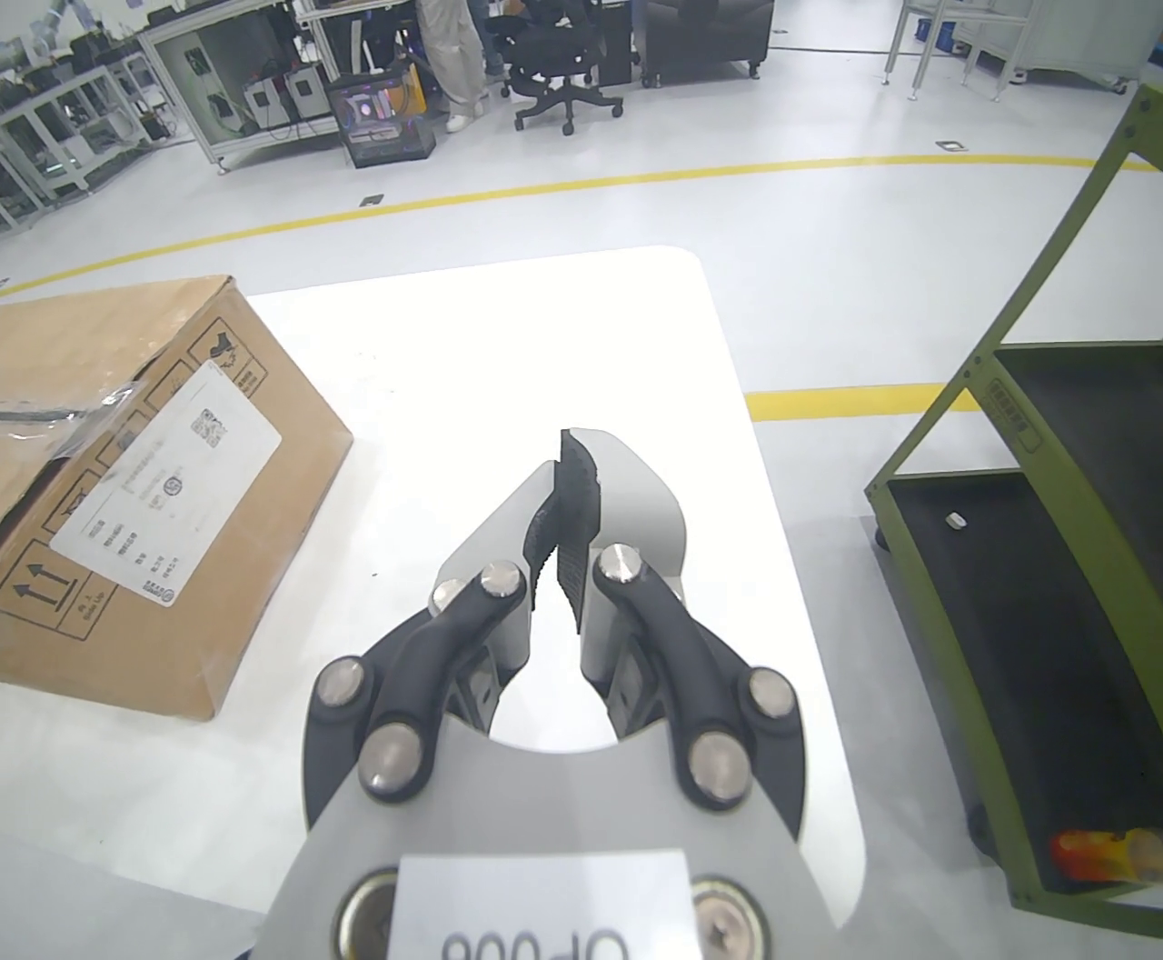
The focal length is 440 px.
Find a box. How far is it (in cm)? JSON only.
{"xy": [137, 455], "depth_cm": 22.7}
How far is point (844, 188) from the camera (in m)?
1.670
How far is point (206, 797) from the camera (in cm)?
24.7
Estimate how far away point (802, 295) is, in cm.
134.7
